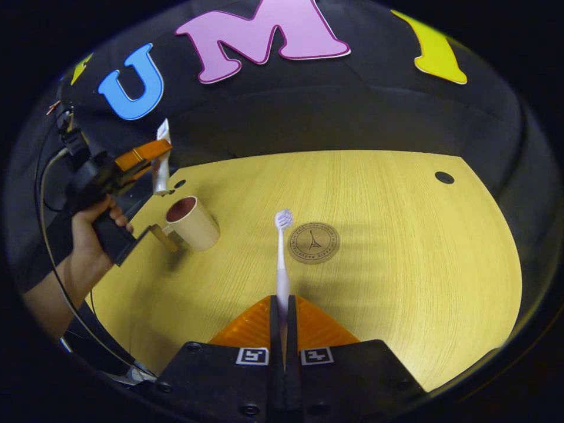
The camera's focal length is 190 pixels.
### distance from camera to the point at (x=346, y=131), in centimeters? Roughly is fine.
45 cm.

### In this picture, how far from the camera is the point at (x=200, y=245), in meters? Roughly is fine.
0.33 m.

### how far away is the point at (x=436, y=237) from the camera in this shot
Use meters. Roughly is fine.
0.25 m.

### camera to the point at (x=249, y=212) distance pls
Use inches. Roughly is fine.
16 in.

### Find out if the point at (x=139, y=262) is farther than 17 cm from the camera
Yes.

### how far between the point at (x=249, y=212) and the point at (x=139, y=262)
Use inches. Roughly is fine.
13 in.

